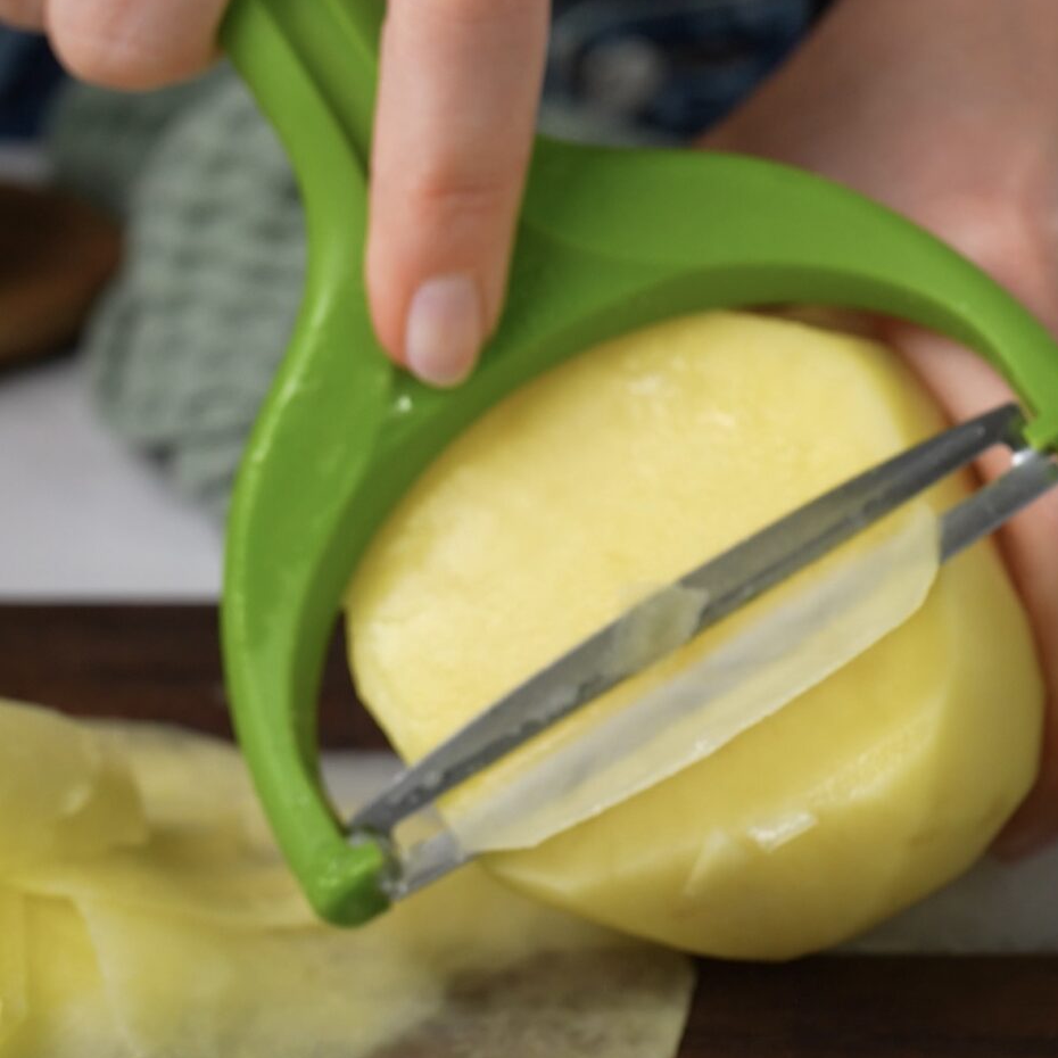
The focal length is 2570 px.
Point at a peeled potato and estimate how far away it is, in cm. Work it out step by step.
Pixel: (646, 522)
Endpoints: (488, 415), (955, 873)
Apparent size = sqrt((955 - 488)**2 + (873 - 415)**2) = 654 px
Physical size ~ 6.0 cm
Depth = focal length * physical size / apparent size = 2570 * 6.0 / 654 = 23.6 cm
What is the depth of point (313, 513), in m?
0.233
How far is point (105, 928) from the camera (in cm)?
24.2
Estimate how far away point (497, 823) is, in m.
0.227
